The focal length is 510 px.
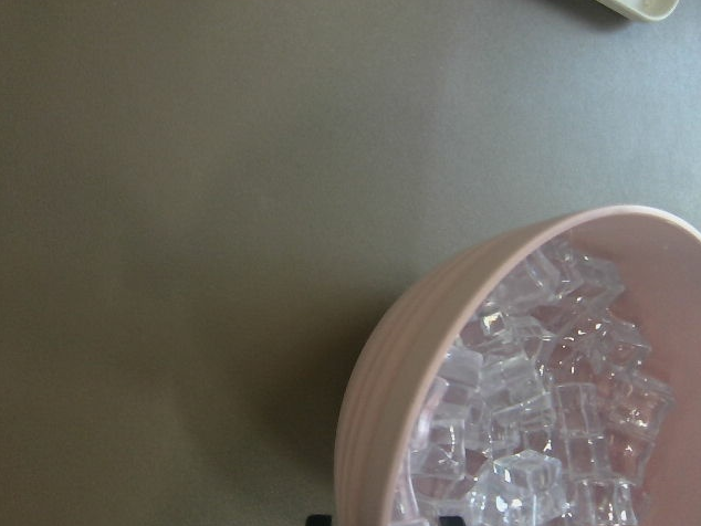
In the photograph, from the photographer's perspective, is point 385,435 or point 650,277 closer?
point 385,435

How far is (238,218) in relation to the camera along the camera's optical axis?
0.700 ft

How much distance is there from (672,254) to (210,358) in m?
0.198

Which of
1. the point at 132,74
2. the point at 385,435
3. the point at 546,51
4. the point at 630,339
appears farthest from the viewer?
the point at 546,51

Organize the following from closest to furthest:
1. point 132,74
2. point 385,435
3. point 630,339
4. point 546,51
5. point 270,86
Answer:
point 385,435, point 132,74, point 270,86, point 630,339, point 546,51

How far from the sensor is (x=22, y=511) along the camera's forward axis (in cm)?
18.4

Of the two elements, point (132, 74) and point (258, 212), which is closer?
point (132, 74)

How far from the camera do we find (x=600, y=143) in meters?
0.315

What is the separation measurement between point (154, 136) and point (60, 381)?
9.7 centimetres

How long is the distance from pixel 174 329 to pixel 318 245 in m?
0.071

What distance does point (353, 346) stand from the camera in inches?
9.58

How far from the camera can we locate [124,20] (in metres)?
0.189

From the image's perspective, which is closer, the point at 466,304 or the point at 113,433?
the point at 466,304

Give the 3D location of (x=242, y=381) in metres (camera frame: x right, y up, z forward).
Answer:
(-0.046, -0.051, 0.219)

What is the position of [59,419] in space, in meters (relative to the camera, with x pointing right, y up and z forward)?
(-0.107, -0.057, 0.187)

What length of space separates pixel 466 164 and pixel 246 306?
0.442ft

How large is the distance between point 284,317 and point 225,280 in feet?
0.104

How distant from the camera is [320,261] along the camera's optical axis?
0.232m

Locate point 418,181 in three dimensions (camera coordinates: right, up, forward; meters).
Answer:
(0.034, 0.040, 0.254)

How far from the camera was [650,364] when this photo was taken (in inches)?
9.64

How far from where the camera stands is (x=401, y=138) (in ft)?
0.812

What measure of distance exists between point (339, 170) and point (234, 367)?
98 mm

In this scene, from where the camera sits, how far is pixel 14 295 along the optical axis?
178mm
